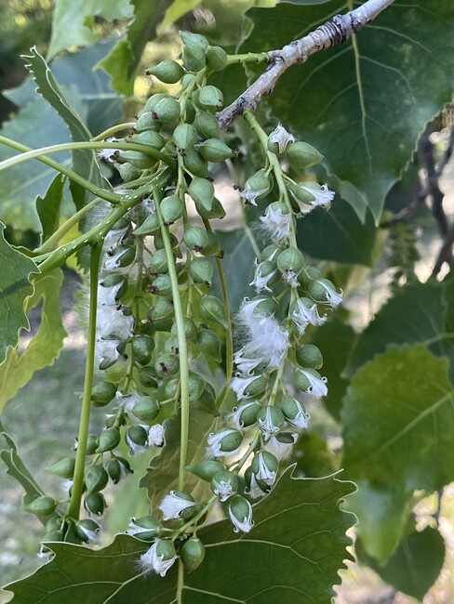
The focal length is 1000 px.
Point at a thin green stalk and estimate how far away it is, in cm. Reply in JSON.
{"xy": [181, 343], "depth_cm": 24.1}
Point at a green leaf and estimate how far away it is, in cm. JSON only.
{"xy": [71, 119], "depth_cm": 30.7}
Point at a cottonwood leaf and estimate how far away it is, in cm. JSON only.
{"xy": [228, 563], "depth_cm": 25.9}
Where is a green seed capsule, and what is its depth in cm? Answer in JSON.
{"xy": [206, 468], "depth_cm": 23.7}
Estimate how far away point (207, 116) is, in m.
0.251
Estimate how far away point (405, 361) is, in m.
0.386
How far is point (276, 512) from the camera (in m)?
0.254
